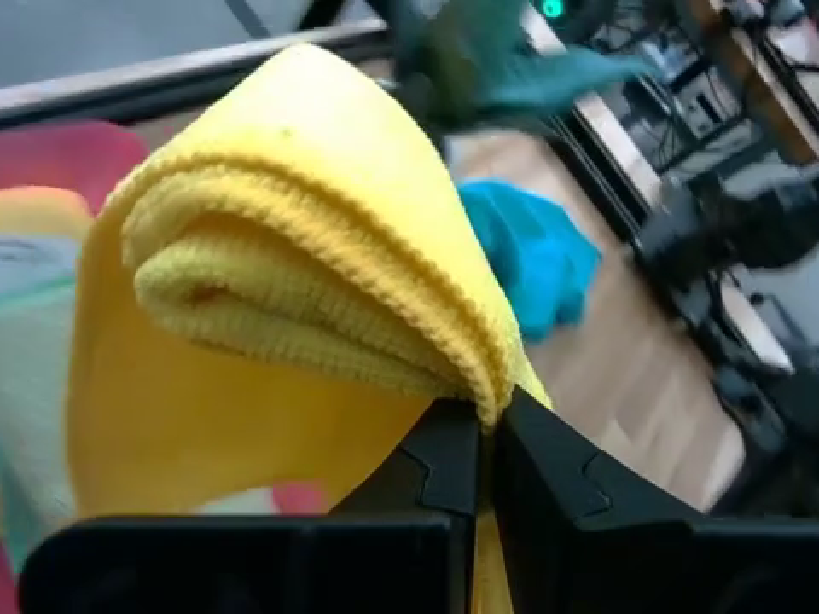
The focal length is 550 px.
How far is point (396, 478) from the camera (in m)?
0.066
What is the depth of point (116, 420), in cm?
13.3
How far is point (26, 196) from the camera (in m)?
0.272
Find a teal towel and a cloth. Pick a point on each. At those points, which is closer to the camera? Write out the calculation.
Teal towel: at (541, 254), depth ≈ 48.4 cm
Cloth: at (294, 309), depth ≈ 9.3 cm
Depths: 9.3 < 48.4
Answer: cloth
